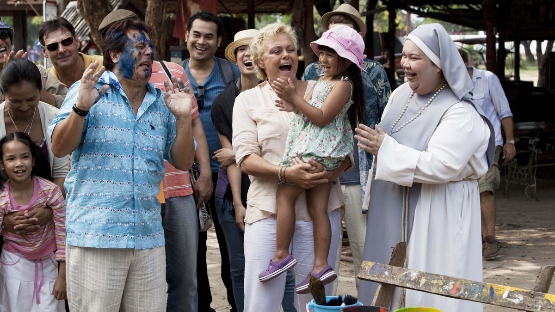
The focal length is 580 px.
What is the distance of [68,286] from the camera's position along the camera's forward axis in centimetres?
283

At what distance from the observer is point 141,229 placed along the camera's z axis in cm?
281

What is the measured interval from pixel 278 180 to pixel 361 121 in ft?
2.00

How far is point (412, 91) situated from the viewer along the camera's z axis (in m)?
3.35

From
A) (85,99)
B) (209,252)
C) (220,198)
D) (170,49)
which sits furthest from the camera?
(170,49)

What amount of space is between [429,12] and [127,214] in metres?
13.9

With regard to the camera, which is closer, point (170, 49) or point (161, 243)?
point (161, 243)

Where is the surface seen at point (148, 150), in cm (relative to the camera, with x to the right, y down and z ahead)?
(-64, -3, 285)

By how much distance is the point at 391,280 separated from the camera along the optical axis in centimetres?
260

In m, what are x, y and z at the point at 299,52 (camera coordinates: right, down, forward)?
(0.63, -2.92, 16.17)

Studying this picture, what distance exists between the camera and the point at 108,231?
272 cm

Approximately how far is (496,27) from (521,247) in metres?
7.82

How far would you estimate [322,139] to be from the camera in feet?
10.4

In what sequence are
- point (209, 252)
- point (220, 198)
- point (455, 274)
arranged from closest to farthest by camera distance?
point (455, 274)
point (220, 198)
point (209, 252)

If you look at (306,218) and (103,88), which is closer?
(103,88)

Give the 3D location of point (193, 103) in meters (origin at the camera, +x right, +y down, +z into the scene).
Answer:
(-0.55, -0.35, 3.77)

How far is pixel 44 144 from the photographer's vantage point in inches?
139

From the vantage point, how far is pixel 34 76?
131 inches

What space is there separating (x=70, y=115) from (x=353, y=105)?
1591 mm

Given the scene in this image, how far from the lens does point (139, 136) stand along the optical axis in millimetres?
2830

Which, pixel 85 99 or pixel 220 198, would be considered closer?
pixel 85 99

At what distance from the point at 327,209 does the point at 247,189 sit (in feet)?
2.30

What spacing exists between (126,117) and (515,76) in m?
17.4
